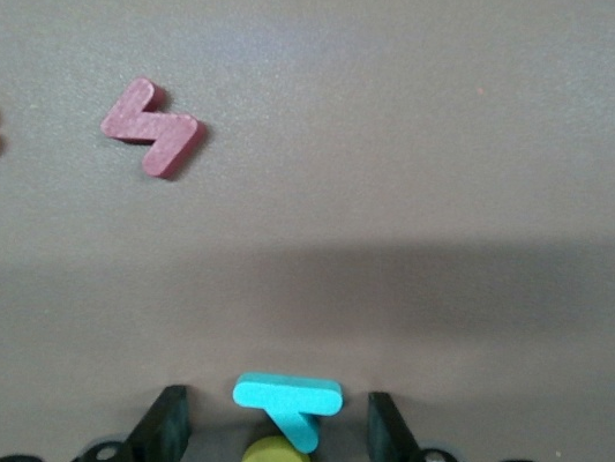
- the spot at column 284, row 187 distance from viewpoint (cm): 14.3
- range the spot at column 227, row 136 to the spot at column 316, row 171 (cm): 3.0
- the spot at column 187, row 194 / the spot at column 260, row 20 distance (cm): 5.9
- the spot at column 316, row 171 depth estimate (cm): 14.2
